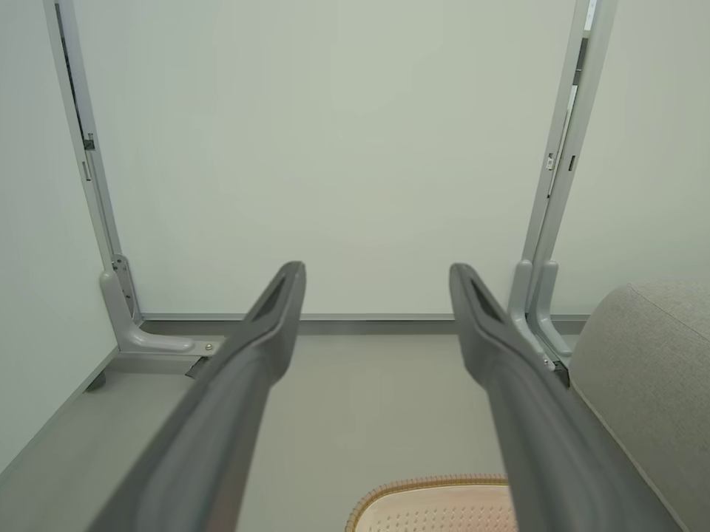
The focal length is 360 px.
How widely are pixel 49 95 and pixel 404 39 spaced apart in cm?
60.8

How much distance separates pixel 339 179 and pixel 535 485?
0.75m

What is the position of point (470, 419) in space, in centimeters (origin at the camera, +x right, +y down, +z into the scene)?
(23.2, 30.9, 72.6)

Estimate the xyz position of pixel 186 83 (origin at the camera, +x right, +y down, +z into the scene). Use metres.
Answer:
(-0.322, -0.349, 0.682)

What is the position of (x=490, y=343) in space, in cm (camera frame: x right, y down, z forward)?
(3.0, 1.7, 7.9)

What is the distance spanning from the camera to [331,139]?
0.74 meters

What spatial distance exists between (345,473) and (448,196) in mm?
587

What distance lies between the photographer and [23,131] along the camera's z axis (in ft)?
1.67

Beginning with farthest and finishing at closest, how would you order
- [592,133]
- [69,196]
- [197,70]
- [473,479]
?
[592,133], [197,70], [69,196], [473,479]

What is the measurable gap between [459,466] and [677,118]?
2.842 feet

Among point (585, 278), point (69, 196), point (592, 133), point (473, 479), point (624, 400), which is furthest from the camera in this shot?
point (585, 278)

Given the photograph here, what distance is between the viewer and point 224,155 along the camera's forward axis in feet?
2.44

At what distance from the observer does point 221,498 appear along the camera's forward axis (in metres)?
0.06

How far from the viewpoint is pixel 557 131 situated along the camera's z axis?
75.4 centimetres

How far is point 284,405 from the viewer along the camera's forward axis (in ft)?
2.48

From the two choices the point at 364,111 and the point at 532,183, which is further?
the point at 532,183

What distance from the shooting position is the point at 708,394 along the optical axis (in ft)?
1.36

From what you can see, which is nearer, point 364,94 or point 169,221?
point 364,94

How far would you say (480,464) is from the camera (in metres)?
0.64

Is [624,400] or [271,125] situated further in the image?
[271,125]

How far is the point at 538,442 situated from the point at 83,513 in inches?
29.86

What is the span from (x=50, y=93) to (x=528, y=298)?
1051 millimetres

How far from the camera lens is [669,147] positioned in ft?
2.52
